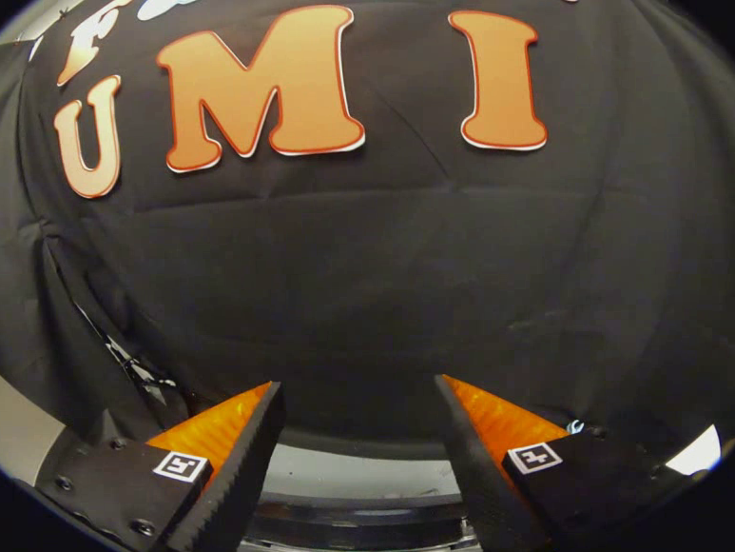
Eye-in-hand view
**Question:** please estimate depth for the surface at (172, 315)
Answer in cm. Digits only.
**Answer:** 71.5

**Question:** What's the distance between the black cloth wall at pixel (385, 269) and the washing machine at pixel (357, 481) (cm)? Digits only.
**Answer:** 82.7

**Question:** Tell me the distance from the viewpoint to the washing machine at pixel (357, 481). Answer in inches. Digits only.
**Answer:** 31.9

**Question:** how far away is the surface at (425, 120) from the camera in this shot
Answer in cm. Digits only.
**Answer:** 42.5

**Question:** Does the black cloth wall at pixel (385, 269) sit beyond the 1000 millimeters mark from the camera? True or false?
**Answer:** False.

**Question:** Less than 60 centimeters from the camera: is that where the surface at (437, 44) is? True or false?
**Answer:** True.

